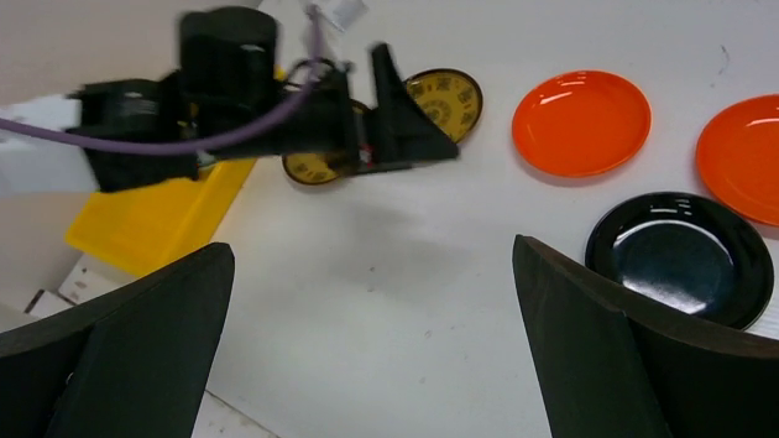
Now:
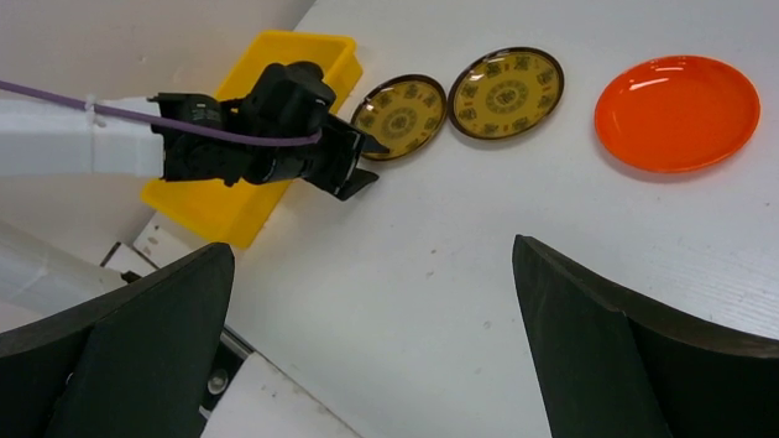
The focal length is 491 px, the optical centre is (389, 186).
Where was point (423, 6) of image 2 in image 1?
[347, 33]
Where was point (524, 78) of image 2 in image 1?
[447, 98]
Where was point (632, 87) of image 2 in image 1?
[542, 101]
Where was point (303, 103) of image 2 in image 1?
moved
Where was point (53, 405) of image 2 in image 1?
on the gripper
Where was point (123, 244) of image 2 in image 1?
[46, 291]
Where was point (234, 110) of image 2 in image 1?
moved
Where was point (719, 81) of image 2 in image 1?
[615, 92]
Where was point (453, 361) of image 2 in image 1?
[398, 374]
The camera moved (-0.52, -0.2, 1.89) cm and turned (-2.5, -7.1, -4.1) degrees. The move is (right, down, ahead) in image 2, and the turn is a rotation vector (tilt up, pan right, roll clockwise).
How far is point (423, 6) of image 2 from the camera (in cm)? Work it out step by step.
Match in image 1: (347, 33)
Lens distortion: small
Corrected for the turn = (347, 33) rotated by (2.5, 7.1, 4.1) degrees = (420, 9)
Shift in x = 420 - 423 = -3 px, too small to triangulate
Depth by eye ≈ 81.3 cm
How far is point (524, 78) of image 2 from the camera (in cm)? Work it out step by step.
Match in image 1: (447, 98)
Lens distortion: small
Corrected for the turn = (447, 98) rotated by (2.5, 7.1, 4.1) degrees = (518, 80)
Shift in x = 518 - 524 = -6 px, too small to triangulate
Depth by eye ≈ 63.1 cm
